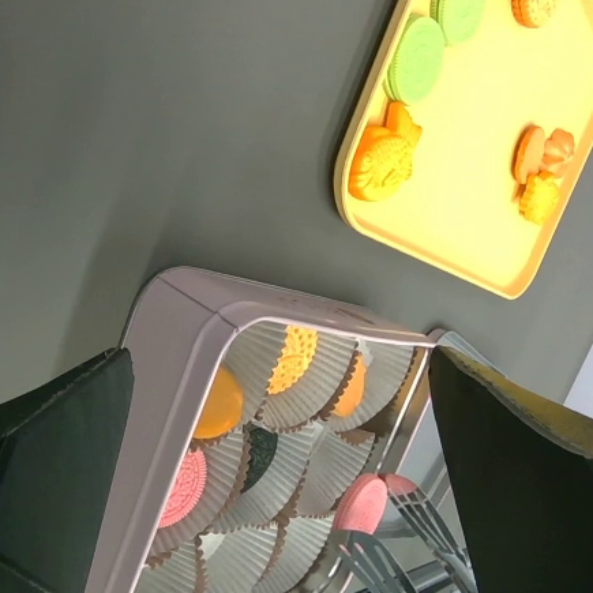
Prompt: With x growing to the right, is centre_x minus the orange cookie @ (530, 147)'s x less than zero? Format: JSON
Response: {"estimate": "yes"}

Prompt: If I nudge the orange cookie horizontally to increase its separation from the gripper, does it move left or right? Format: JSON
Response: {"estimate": "right"}

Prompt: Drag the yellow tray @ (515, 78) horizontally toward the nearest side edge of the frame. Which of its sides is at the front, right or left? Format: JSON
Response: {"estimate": "right"}

